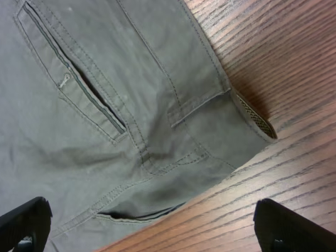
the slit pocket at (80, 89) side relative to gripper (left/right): left
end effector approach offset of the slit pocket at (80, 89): 12.9 centimetres
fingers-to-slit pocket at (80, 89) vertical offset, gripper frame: up 1.6 centimetres
